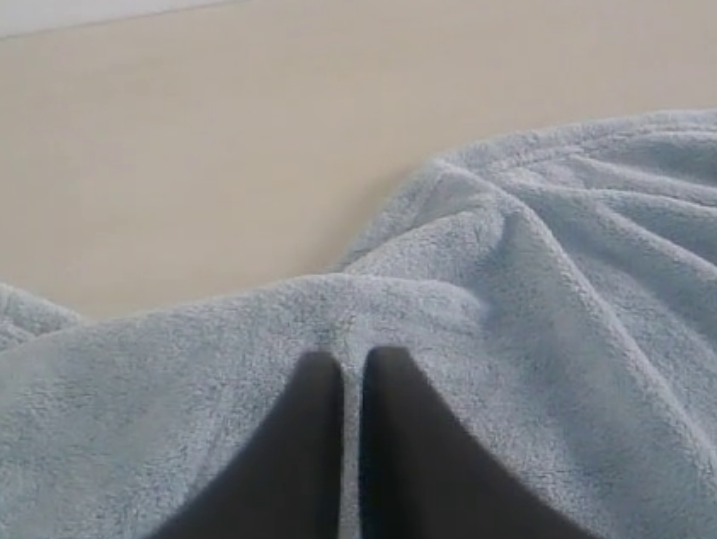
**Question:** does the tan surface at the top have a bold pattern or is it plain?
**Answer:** plain, no bold pattern

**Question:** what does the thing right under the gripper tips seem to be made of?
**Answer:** it looks like a soft, plush fabric.

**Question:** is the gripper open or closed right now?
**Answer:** closed or nearly closed

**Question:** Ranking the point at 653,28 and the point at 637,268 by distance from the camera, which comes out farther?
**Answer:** Farther: the point at 653,28

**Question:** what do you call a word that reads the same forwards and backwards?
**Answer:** it's called a palindrome.

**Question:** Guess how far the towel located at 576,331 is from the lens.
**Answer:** About 38.7 centimeters.

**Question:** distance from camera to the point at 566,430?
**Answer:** The camera is 35.7 centimeters from the point at 566,430.

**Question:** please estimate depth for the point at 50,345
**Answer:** Its depth is about 37.5 centimeters.

